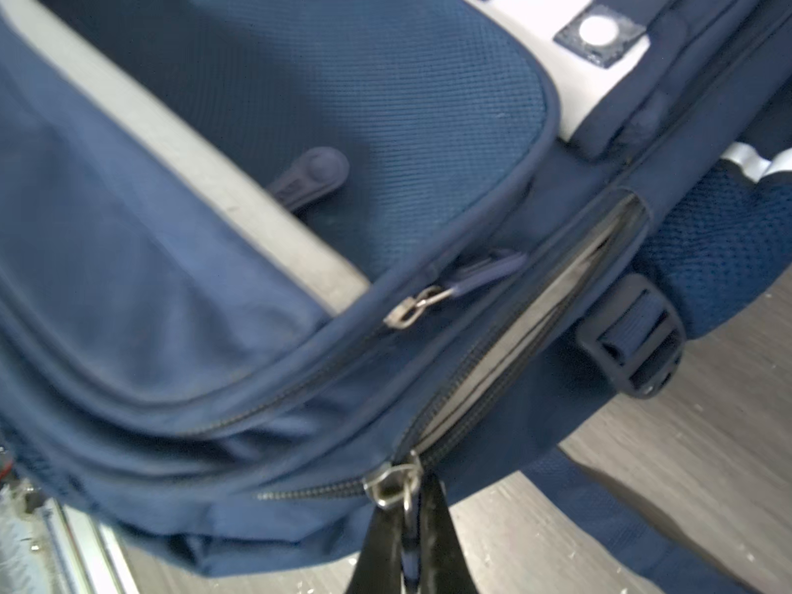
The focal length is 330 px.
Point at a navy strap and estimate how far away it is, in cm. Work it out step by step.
Location: (652, 555)
Opposite edges: (616, 558), (644, 520)
Span in pixels = sqrt((644 - 616)^2 + (558 - 520)^2) = 47 px
Physical span ≈ 2.3 cm
Distance from the camera = focal length * physical span / span in pixels = 330 * 2.3 / 47 = 16.1 cm
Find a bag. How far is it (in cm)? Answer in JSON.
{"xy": [256, 362], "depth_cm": 6.5}
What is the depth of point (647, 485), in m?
0.172
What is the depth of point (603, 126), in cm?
10.4
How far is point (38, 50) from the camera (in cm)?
8.2
